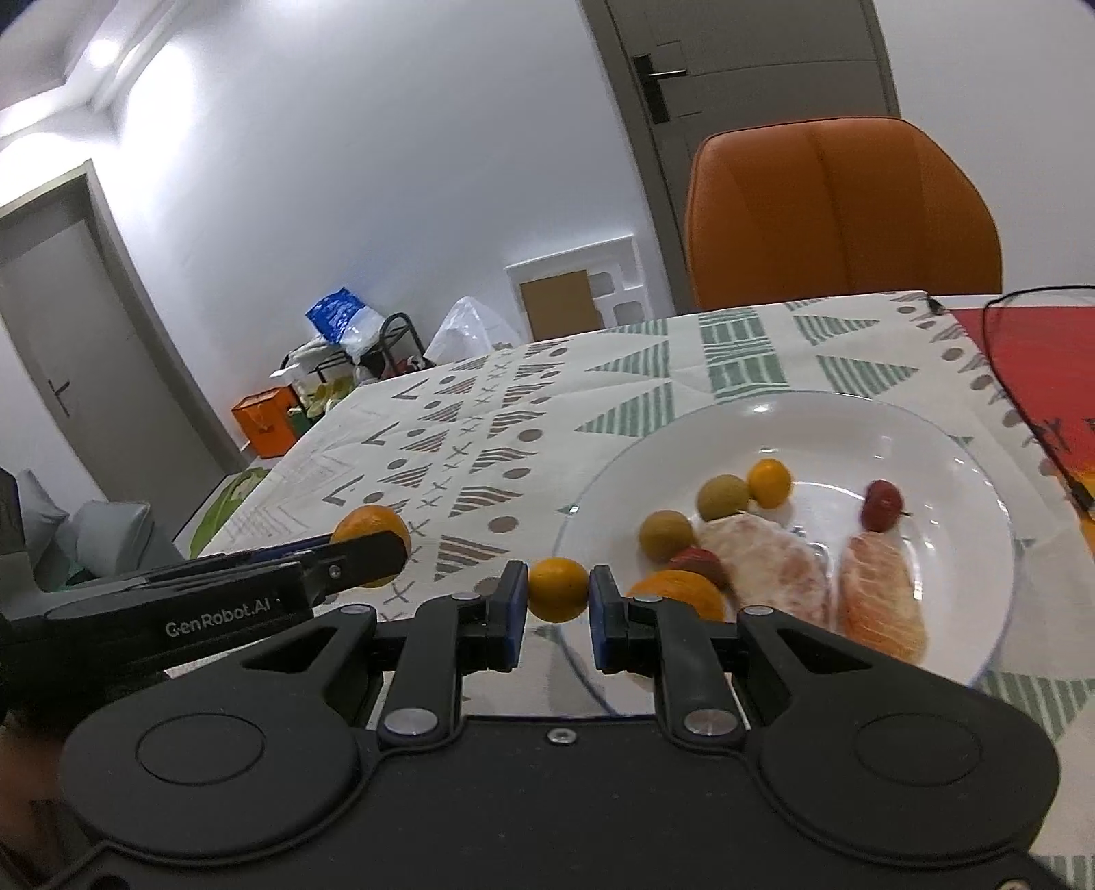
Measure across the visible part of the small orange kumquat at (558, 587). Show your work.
True size ~ 1.8 cm
Endpoints: (558, 557), (558, 623)
Size in the image = 623 - 557 = 66 px
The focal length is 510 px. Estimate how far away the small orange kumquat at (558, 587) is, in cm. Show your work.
Distance = focal length * true size / size in the image = 510 * 1.8 / 66 = 13.9 cm
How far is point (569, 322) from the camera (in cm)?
172.6
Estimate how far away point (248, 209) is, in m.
1.718
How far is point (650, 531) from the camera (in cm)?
24.1
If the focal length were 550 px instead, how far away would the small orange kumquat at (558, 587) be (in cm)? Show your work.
Distance = focal length * true size / size in the image = 550 * 1.8 / 66 = 15.0 cm
